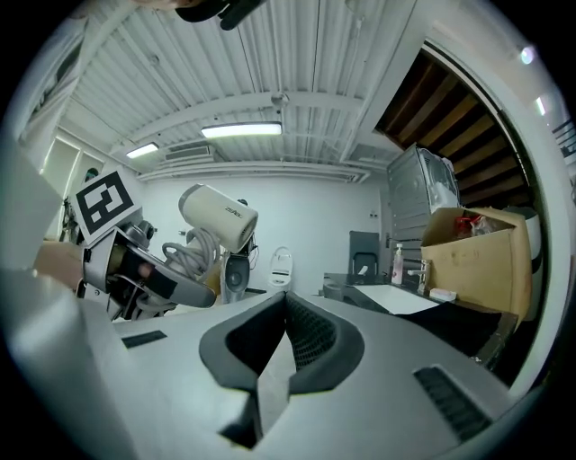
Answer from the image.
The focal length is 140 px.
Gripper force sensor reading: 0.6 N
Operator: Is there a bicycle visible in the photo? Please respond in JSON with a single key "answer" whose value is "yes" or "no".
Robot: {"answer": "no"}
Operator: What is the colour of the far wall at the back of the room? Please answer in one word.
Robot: White
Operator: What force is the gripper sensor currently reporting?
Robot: 0.6 N
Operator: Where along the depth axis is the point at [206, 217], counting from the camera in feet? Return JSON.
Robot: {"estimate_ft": 0.6}
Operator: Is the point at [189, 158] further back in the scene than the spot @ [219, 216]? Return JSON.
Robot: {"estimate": true}
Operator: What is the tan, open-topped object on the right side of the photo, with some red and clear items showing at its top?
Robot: It is a cardboard box.
